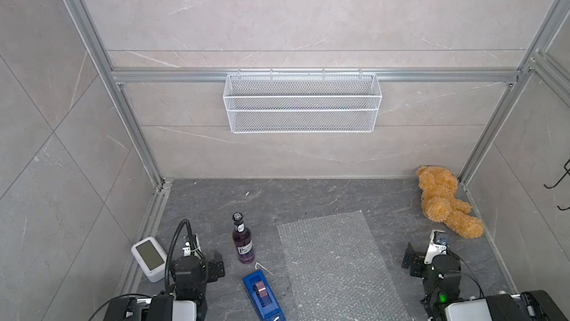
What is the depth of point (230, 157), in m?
1.19
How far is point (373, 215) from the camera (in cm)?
112.8
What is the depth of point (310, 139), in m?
1.14
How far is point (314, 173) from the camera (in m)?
1.26
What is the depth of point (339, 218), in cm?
111.6
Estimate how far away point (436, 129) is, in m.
1.10
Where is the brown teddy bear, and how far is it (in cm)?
(441, 206), 94.9 cm
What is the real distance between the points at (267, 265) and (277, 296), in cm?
10.8
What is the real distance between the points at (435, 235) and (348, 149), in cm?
48.0
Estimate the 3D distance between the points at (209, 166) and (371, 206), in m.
0.63
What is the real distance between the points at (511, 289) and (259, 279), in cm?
78.8
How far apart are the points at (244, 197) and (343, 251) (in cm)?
41.5
